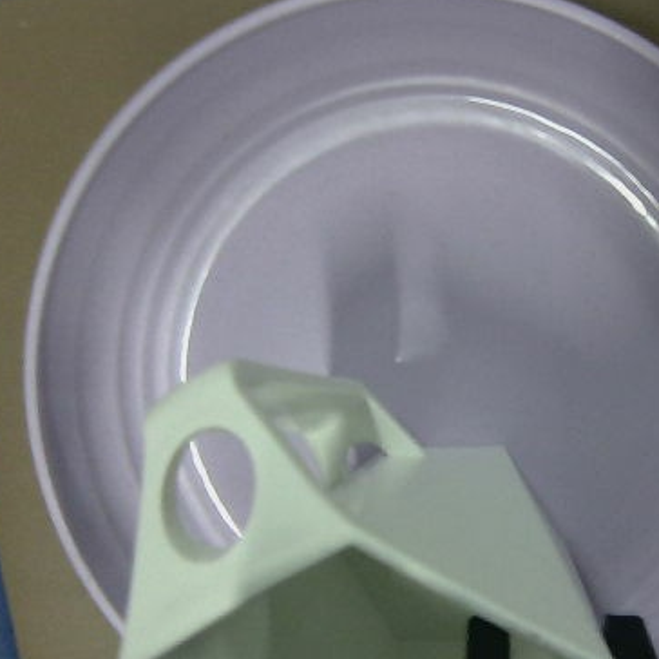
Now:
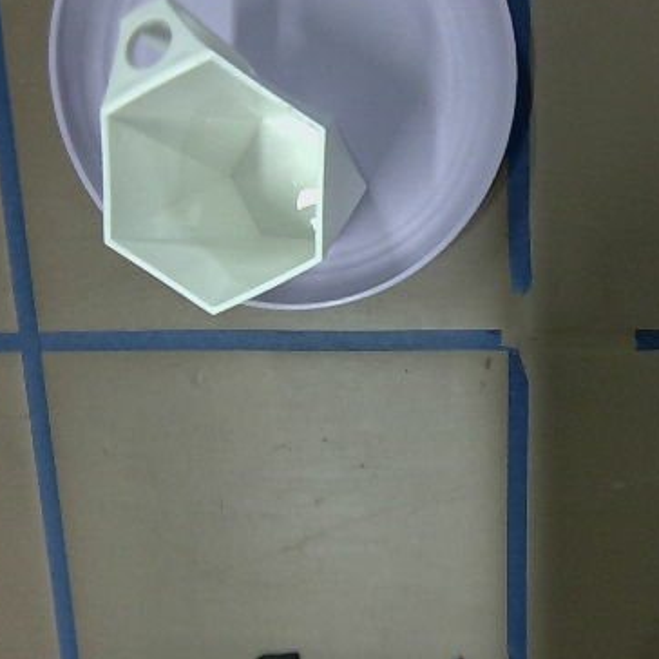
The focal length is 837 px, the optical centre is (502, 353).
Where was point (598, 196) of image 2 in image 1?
out of view
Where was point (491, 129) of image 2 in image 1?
out of view
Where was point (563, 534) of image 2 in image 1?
out of view
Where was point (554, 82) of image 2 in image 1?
out of view
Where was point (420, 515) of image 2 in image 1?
out of view
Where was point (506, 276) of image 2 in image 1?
out of view
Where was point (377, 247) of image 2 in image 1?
hidden
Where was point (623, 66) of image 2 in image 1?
out of view
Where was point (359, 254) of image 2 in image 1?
out of view
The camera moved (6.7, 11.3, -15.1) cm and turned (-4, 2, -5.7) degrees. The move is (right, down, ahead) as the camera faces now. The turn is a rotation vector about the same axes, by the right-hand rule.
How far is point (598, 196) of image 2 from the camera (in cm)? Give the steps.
Same point in image 1: out of view, so can't triangulate
Depth by eye: about 38.4 cm
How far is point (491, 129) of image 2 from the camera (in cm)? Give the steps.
Same point in image 1: out of view, so can't triangulate
Depth by eye: about 36.3 cm
